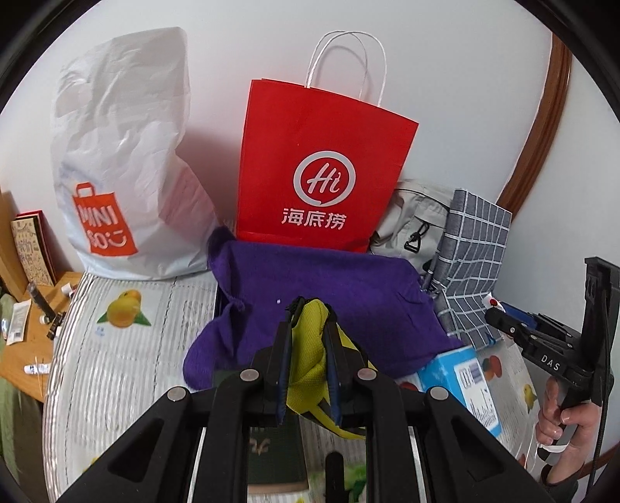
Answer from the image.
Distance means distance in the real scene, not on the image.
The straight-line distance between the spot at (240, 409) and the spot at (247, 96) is 401 mm.
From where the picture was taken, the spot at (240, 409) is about 59 mm away.
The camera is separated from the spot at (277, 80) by 292 mm.
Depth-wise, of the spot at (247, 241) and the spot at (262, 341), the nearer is the spot at (262, 341).
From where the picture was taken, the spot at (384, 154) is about 288 mm away.
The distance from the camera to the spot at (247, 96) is 297 mm.
